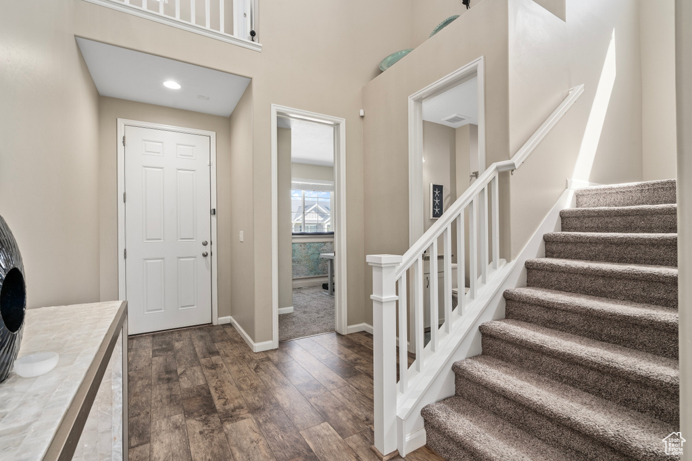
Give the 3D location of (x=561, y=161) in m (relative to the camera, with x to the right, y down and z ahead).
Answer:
(1.61, -0.52, 2.42)

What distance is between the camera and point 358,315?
3.46m

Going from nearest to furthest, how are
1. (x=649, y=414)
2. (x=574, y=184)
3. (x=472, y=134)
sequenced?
(x=649, y=414) < (x=574, y=184) < (x=472, y=134)

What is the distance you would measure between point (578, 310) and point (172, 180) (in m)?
3.79

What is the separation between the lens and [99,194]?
323 cm

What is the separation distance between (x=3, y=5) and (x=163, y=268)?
9.08 feet

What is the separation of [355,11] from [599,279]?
339 centimetres

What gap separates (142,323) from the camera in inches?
136

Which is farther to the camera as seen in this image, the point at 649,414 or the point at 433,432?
the point at 433,432

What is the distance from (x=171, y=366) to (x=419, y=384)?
6.80 ft

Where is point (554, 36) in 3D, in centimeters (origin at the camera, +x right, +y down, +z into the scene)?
(153, -142, 238)

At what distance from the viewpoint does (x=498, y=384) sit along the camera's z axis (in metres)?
1.56

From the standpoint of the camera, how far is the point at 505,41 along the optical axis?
2.10m

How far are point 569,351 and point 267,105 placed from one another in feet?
9.46

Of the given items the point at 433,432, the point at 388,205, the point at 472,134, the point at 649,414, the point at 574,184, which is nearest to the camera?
the point at 649,414

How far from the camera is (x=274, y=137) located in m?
3.02

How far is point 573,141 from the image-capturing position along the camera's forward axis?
252 centimetres

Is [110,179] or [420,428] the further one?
[110,179]

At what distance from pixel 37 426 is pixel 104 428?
63 cm

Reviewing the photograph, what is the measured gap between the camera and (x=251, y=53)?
116 inches

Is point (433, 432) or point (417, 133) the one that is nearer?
point (433, 432)

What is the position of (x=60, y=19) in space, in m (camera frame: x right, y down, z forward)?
(-1.72, -1.27, 1.96)

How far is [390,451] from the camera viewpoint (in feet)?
5.25
